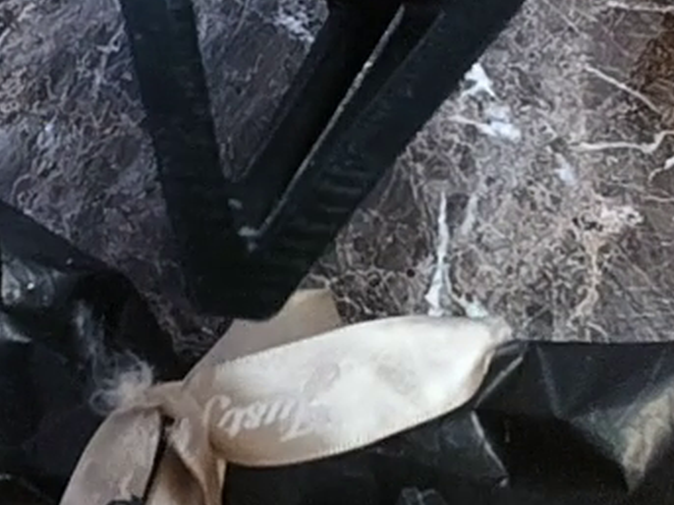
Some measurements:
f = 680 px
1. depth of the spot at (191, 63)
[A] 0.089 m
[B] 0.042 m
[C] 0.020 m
[A]
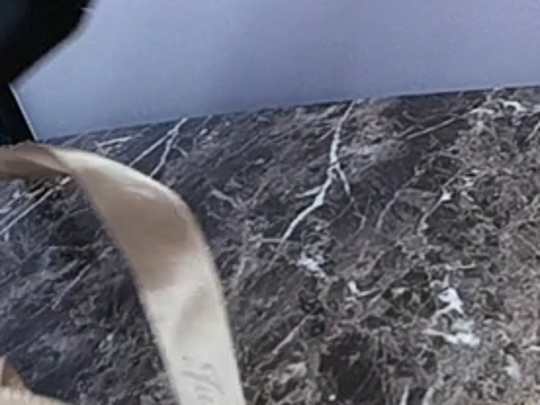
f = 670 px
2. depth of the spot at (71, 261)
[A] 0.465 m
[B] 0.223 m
[A]
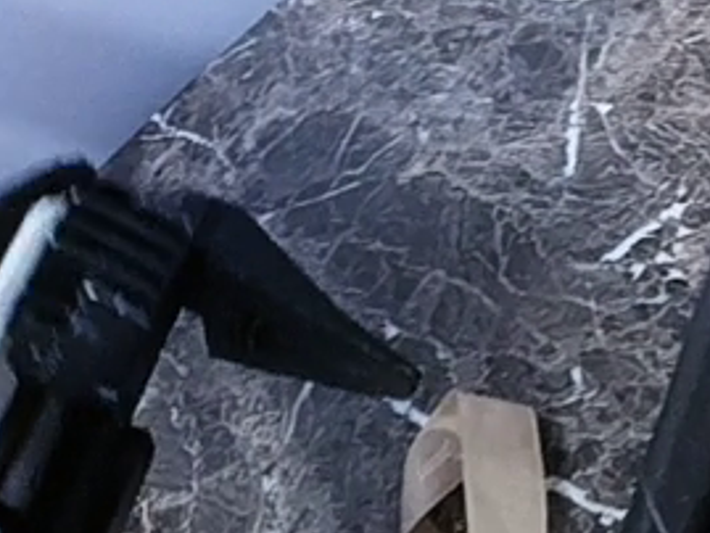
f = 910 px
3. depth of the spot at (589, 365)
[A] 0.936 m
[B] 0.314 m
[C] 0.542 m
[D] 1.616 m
[B]
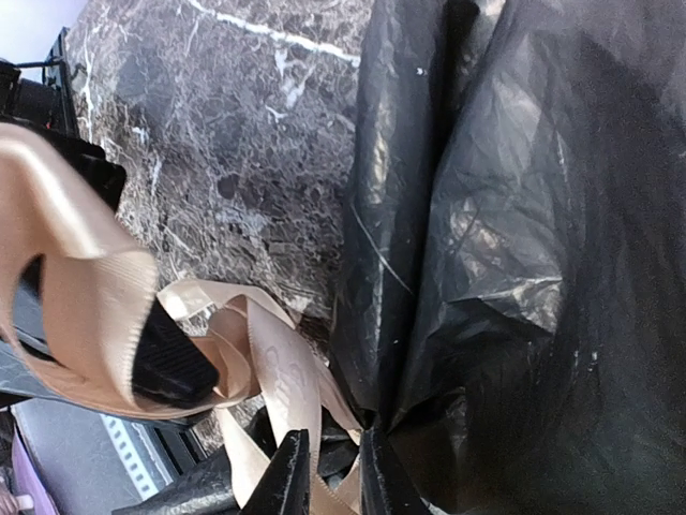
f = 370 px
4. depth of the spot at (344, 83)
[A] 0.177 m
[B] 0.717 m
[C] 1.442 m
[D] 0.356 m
[A]
